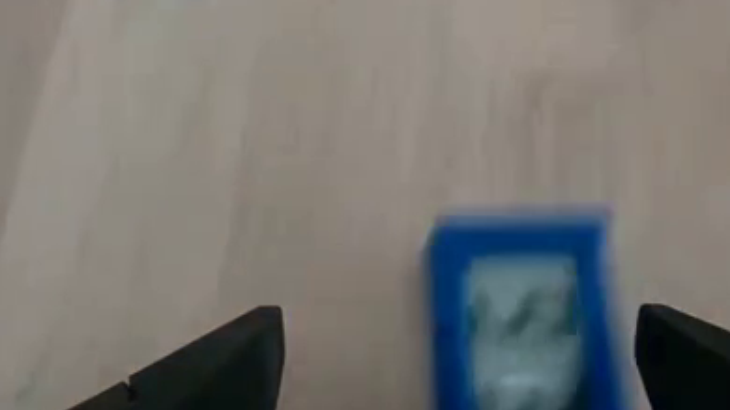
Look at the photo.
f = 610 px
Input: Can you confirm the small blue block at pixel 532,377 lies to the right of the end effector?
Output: Yes
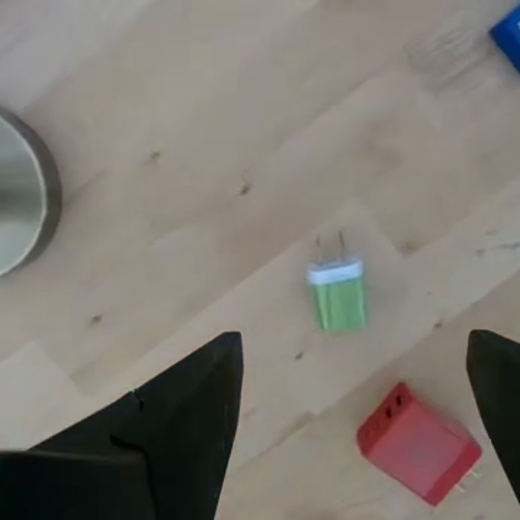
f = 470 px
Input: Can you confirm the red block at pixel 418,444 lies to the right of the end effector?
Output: Yes
